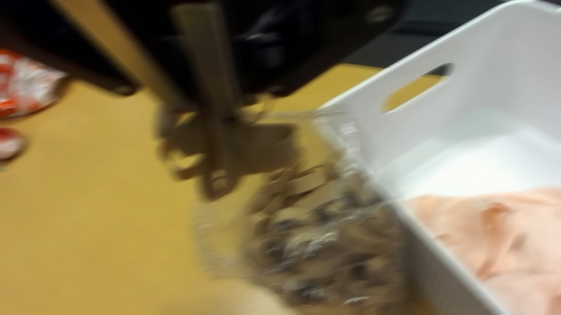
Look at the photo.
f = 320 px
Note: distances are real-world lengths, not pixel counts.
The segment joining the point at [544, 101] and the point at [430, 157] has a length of 147 millimeters.
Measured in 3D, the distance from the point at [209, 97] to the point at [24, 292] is 562 millimeters.
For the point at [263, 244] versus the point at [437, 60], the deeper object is the point at [437, 60].
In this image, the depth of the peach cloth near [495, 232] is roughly 315 millimeters.
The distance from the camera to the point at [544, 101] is 407 millimeters.
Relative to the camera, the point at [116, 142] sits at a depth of 671 millimeters.
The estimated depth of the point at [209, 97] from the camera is 115 millimeters.
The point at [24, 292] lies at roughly 485 millimeters from the camera.
